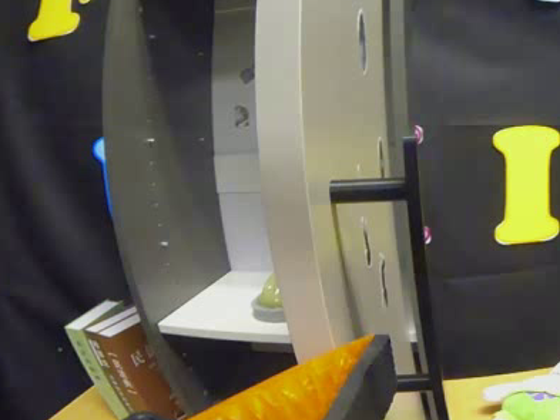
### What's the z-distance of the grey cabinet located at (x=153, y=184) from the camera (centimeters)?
That's 66.3 centimeters.

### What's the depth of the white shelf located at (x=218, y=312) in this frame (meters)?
0.660 meters.

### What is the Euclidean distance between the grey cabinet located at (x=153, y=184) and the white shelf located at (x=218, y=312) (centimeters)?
About 21.8 centimeters, straight-line.

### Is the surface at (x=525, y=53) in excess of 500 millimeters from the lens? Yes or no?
Yes.

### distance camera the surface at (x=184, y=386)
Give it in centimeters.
That's 64.2 centimeters.

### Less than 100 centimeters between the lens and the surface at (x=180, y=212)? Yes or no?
Yes.

